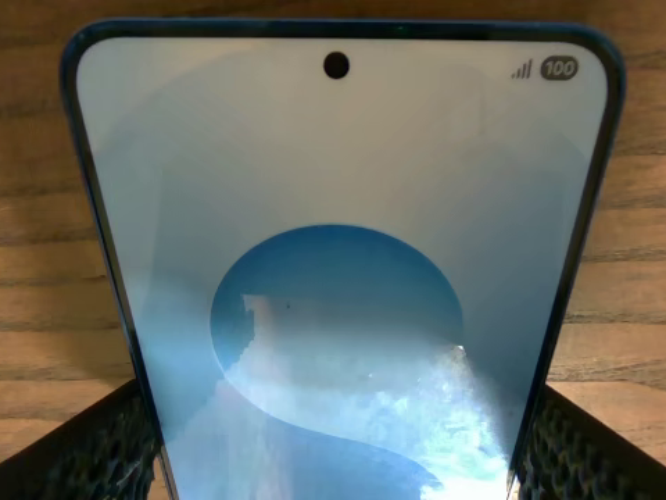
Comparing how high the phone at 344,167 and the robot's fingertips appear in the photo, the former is higher.
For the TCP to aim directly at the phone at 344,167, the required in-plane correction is 1 millimetre to the right and 54 millimetres up.
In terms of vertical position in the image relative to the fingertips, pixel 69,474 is further down.
